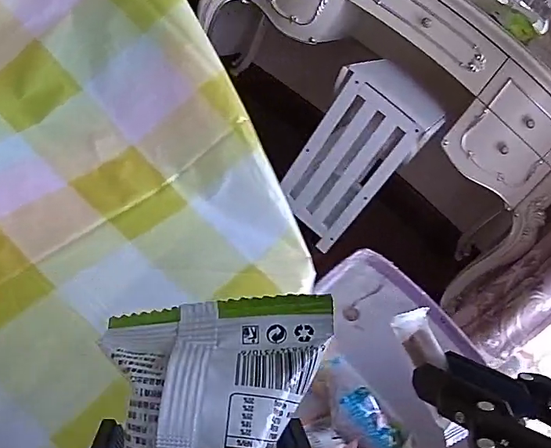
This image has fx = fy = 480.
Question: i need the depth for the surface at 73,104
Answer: 0.30 m

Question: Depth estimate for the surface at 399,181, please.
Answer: 1.84 m

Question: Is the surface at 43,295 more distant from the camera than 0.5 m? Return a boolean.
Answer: False

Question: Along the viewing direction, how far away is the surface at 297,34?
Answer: 1.32 m

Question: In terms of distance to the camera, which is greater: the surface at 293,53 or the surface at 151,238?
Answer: The surface at 293,53

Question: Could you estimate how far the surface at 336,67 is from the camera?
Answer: 1.76 m

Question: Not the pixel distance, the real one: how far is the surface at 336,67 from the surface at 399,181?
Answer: 0.49 m

